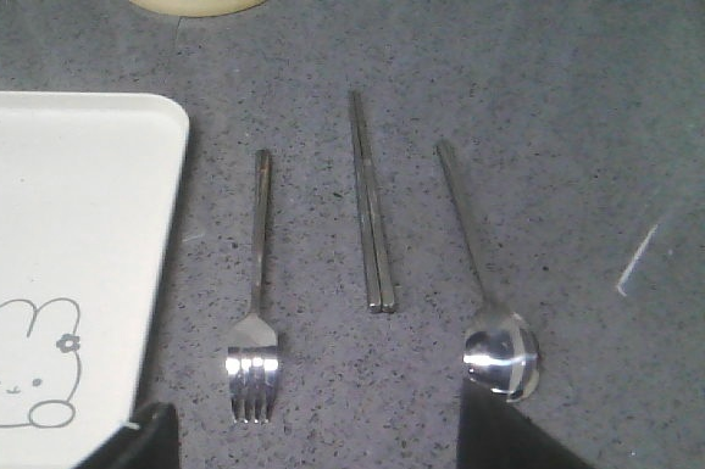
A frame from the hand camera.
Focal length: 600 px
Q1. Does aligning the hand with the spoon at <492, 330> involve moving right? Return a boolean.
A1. True

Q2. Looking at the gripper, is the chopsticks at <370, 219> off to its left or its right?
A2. right

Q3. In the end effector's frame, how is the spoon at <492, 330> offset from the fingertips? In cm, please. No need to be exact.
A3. 9 right, 6 down, 18 forward

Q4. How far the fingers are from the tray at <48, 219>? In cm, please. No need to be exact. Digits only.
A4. 29

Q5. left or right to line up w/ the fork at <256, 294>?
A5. left

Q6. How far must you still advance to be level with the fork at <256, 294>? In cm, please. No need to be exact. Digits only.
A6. 20

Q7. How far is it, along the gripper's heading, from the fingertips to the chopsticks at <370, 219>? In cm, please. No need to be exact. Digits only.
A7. 24

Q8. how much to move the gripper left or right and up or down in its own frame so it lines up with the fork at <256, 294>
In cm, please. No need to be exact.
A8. 3 left, 5 down

